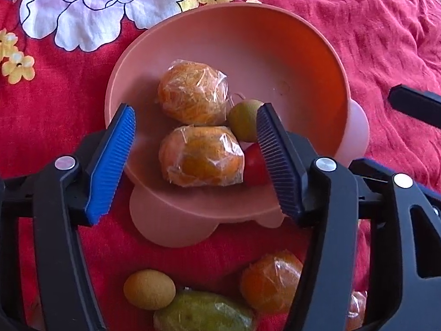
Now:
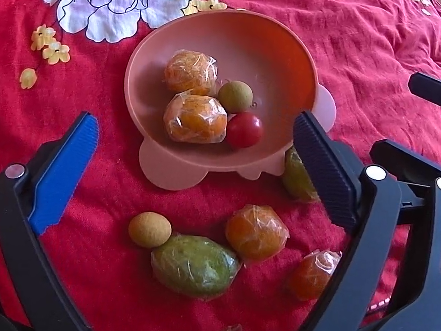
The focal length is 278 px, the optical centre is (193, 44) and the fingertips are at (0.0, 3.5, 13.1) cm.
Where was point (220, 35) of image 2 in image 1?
[228, 36]
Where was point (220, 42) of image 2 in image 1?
[229, 45]
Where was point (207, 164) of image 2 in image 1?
[217, 214]
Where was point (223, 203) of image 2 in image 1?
[238, 258]
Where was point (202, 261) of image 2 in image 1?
[215, 327]
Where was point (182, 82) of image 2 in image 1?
[182, 108]
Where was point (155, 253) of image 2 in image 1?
[159, 317]
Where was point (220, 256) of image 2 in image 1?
[236, 318]
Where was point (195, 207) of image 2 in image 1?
[204, 265]
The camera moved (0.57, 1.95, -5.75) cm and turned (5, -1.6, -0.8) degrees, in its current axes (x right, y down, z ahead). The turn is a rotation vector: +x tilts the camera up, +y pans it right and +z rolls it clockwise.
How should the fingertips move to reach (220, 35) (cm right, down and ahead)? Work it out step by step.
Match in image 1: (228, 36)
Lens distortion: small
With the camera's turn undone = (228, 36) rotated by (-5, 1.6, 0.8) degrees = (236, 61)
Shift in y = 61 − 35 = 26 px
Pixels from centre = 61 − 44 = 17 px
Depth = (focal length × move down − pixels from centre × move ahead) ÷ shift = (278 × 1.95 − 17 × (-5.75)) ÷ 26 = (542.1 − (-97.75)) ÷ 26 = 639.85 ÷ 26 = 24.6 cm
Right of the camera = (x − centre x) × depth ÷ focal length = (220 − 193) × 24.6 ÷ 278 = 2.4 cm
Down from the camera = (y − centre y) × depth ÷ focal length = (35 − 44) × 24.6 ÷ 278 = -0.8 cm
Offset = (right, down, depth) − fingertips = (2.4, -0.8, 24.6) − (0.0, 3.5, 13.1) = (2.4, -4.3, 11.5) cm
Between the fingers? no
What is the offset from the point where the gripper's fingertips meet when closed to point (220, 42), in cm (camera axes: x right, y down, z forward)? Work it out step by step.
Match in image 1: (229, 45)
Lens distortion: small
With the camera's turn undone = (229, 45) rotated by (-5, 1.6, 0.8) degrees = (237, 70)
Shift in y = 70 − 42 = 28 px
Pixels from centre = 70 − 44 = 26 px
Depth = (focal length × move down − pixels from centre × move ahead) ÷ shift = (278 × 1.95 − 26 × (-5.75)) ÷ 28 = (542.1 − (-149.5)) ÷ 28 = 691.6 ÷ 28 = 24.7 cm
Right of the camera = (x − centre x) × depth ÷ focal length = (220 − 193) × 24.7 ÷ 278 = 2.4 cm
Down from the camera = (y − centre y) × depth ÷ focal length = (42 − 44) × 24.7 ÷ 278 = -0.2 cm
Offset = (right, down, depth) − fingertips = (2.4, -0.2, 24.7) − (0.0, 3.5, 13.1) = (2.4, -3.7, 11.6) cm
Between the fingers? no
